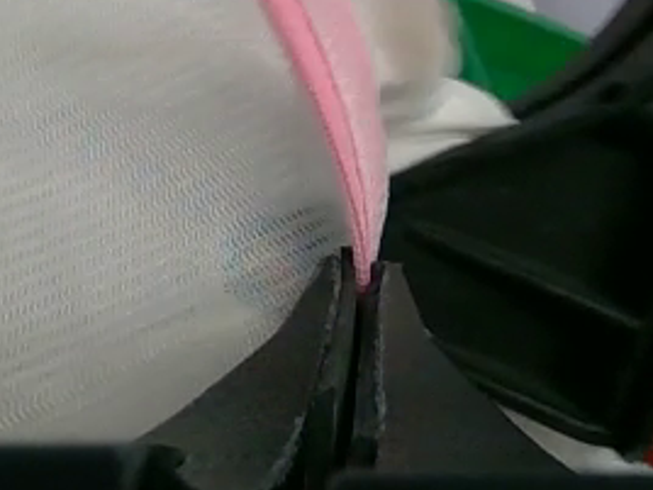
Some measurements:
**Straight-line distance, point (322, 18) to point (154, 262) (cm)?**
Just about 5.1 centimetres.

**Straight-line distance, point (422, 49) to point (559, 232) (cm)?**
Just about 4.5 centimetres.

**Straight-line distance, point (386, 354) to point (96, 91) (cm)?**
Just about 9.4 centimetres.

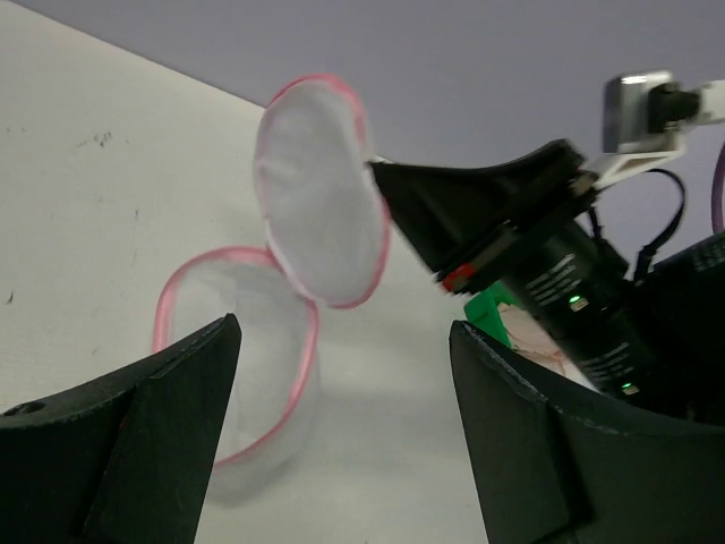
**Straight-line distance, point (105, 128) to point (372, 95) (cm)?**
Just about 37.6 centimetres.

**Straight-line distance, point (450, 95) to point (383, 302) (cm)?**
Just about 35.1 centimetres.

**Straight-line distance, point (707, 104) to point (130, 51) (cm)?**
Just about 65.0 centimetres.

